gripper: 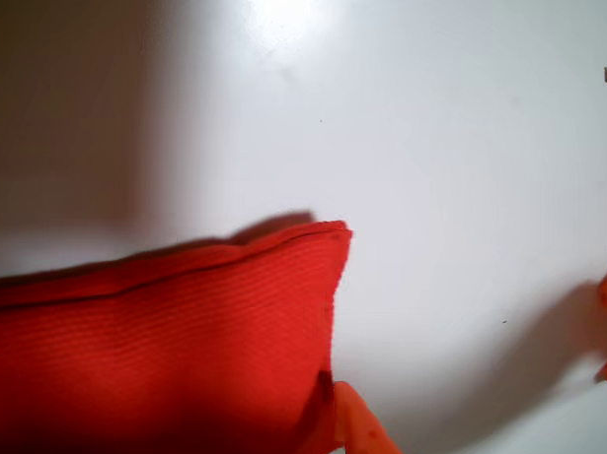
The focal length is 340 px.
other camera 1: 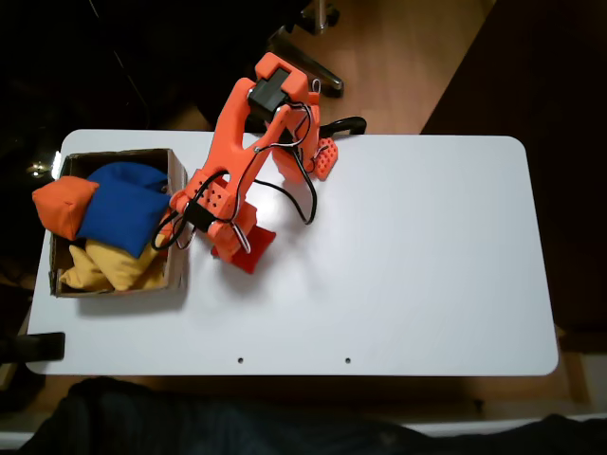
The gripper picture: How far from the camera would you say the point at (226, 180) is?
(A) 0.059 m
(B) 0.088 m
(B) 0.088 m

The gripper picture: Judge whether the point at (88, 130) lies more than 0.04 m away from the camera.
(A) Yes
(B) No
(A) Yes

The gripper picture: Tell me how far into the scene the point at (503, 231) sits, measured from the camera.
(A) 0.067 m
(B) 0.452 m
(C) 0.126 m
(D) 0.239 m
(C) 0.126 m

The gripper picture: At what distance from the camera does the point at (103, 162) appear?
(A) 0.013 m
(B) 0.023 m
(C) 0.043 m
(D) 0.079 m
(D) 0.079 m

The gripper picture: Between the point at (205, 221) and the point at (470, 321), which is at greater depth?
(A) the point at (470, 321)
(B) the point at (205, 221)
(A) the point at (470, 321)

